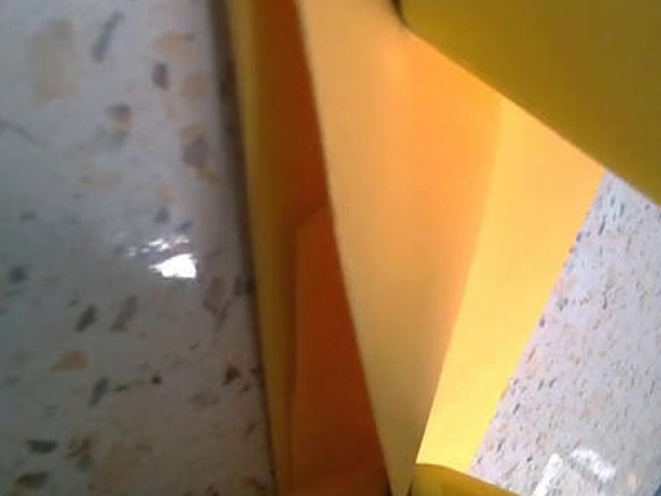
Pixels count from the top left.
I'm trying to tell which is farther from the camera, the smooth yellow block at x=656, y=24 or the spot at pixel x=536, y=154. Tell me briefly.
Farther: the spot at pixel x=536, y=154

Estimate, in the real 3D scene, the distance from the spot at pixel x=556, y=435 to the smooth yellow block at x=656, y=24. No need to be exact. Tell me briefly.
Straight line: 13 centimetres.

Which is the more distant of the spot at pixel x=441, y=281 and the spot at pixel x=556, y=435? Answer in a sentence.
The farther one is the spot at pixel x=556, y=435.

